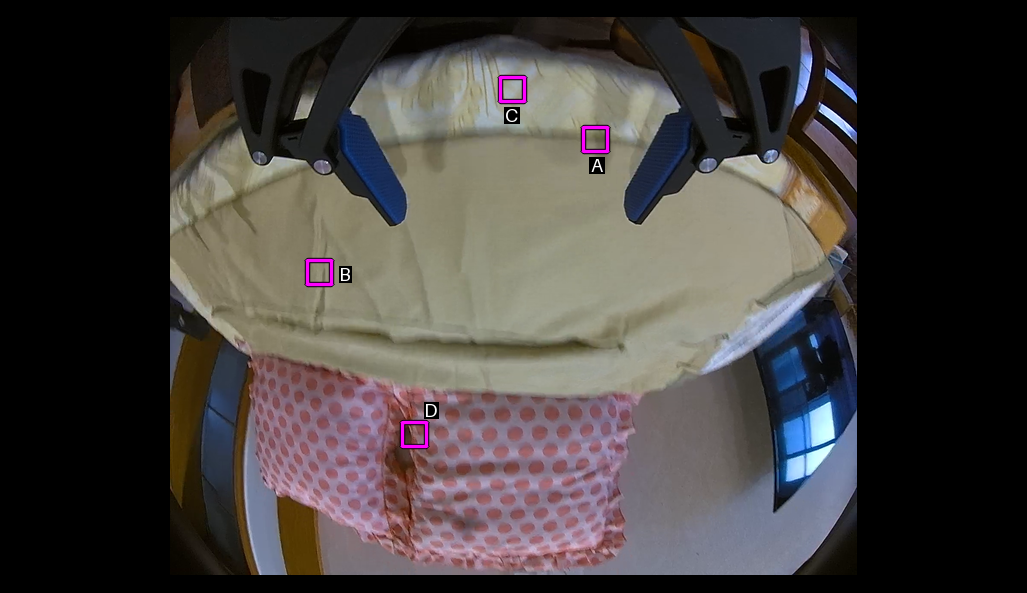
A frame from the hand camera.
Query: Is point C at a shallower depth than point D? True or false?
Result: true
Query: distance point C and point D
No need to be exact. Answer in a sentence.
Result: In the real scene, point C and point D are separated by 554mm, point to point.
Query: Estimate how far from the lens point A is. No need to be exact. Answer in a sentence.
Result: From the viewpoint of this photo, point A is 123mm away.
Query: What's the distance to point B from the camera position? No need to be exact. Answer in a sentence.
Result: From where the picture was taken, point B is about 205mm away.
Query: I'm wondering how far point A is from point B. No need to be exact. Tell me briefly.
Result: Going straight from point B to point A covers 257mm.
